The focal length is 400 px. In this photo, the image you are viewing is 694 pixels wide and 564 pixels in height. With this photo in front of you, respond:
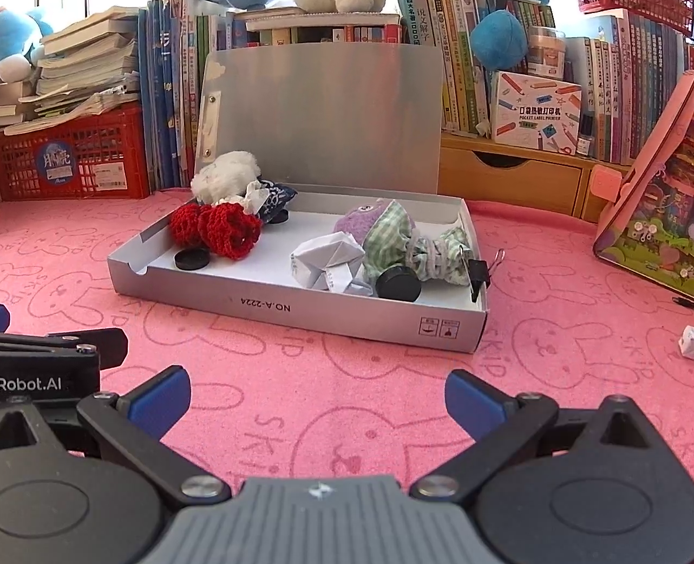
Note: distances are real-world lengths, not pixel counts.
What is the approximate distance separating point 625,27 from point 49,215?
875 millimetres

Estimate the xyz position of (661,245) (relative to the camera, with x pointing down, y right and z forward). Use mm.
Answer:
(-38, 351, 345)

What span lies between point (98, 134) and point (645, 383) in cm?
71.3

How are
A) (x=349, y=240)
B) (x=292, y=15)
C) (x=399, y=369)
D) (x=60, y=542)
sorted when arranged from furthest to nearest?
(x=292, y=15)
(x=349, y=240)
(x=399, y=369)
(x=60, y=542)

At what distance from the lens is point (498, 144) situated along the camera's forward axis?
470mm

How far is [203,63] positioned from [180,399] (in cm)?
52.2

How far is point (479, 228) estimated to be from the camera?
0.460m

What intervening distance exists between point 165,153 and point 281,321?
1.273 feet

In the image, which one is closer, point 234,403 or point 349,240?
point 234,403

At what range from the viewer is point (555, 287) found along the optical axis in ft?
1.144

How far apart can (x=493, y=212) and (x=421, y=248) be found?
8.65 inches

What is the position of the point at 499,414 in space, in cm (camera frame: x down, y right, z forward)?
(3.3, 3.9, 9.3)

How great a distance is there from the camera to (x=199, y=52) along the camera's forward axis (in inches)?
18.35

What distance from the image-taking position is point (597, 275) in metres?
0.369

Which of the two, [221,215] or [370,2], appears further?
[370,2]

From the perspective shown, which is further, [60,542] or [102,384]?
[102,384]

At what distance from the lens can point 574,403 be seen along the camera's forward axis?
0.738 ft

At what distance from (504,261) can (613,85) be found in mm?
313

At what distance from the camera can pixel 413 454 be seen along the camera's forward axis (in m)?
0.197

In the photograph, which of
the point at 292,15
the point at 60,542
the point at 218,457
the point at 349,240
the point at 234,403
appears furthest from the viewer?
the point at 292,15

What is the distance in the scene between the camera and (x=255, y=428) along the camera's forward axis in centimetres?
20.7

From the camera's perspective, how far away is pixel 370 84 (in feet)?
1.474

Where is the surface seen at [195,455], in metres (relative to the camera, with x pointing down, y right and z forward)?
(0.091, -0.078, 0.187)
